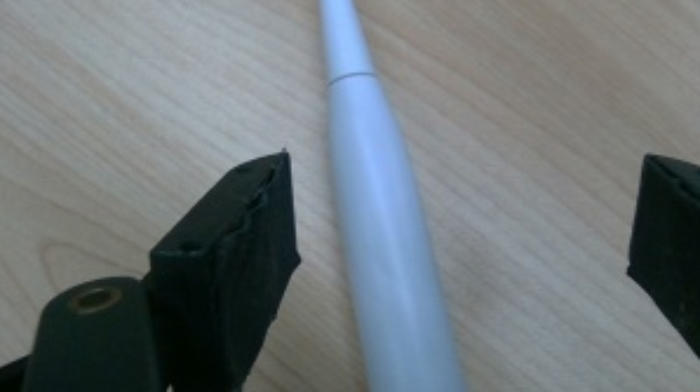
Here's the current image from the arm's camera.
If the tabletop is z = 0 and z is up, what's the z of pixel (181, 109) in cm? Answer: 0.0cm
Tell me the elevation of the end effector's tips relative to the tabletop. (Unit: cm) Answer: 5.1cm
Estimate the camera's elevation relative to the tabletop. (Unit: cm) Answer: 15.8cm
